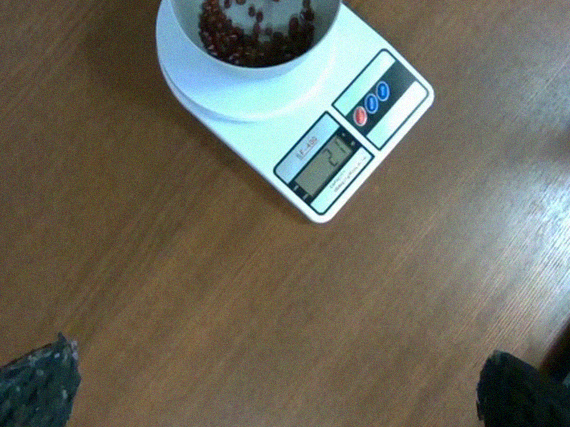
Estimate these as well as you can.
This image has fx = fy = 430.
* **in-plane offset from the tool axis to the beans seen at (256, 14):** 23 millimetres to the left, 68 millimetres up
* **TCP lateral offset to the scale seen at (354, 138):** 57 millimetres to the right
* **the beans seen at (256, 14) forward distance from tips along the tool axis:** 298 millimetres
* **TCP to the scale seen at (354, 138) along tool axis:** 278 millimetres
